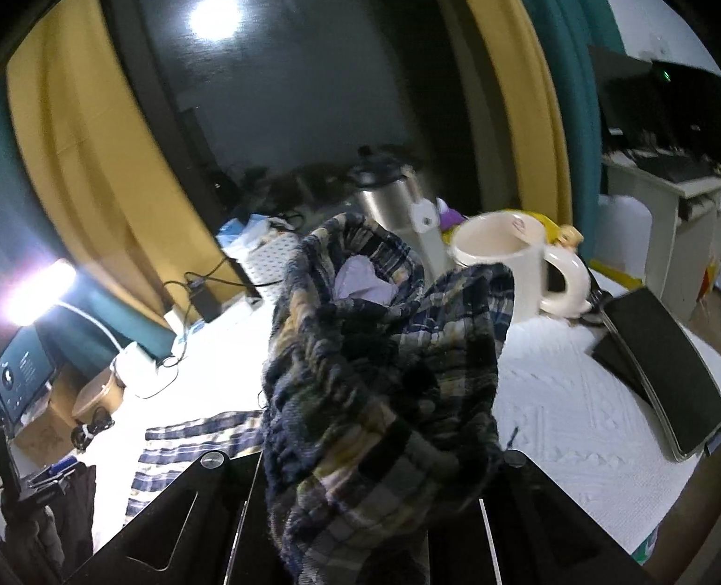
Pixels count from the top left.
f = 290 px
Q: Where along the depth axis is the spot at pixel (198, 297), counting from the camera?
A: Approximately 47.0cm.
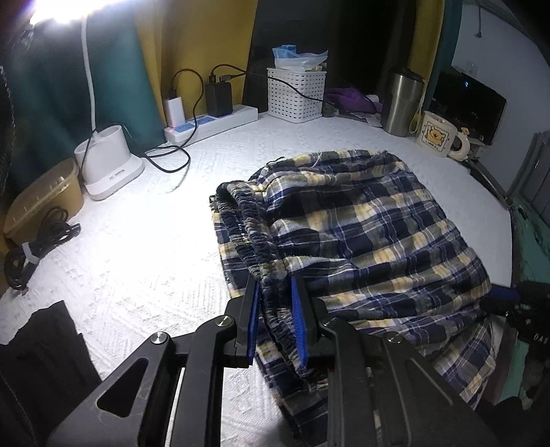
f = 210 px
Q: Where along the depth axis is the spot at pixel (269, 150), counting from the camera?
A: Approximately 31.4cm.
